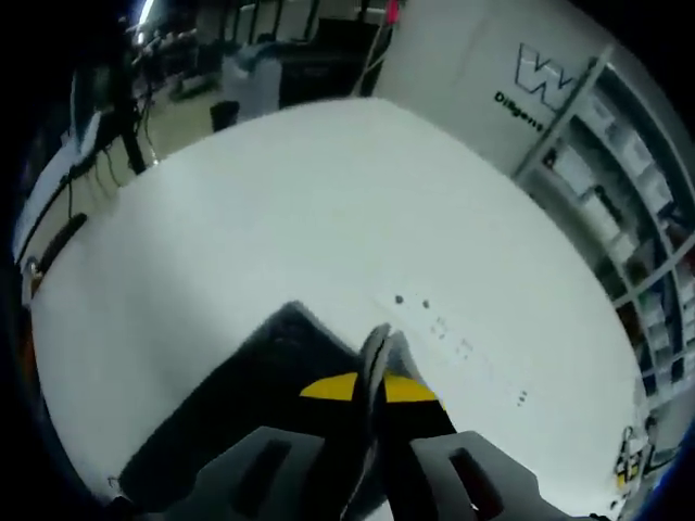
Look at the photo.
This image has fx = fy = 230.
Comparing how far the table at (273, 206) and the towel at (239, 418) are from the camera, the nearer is the towel.
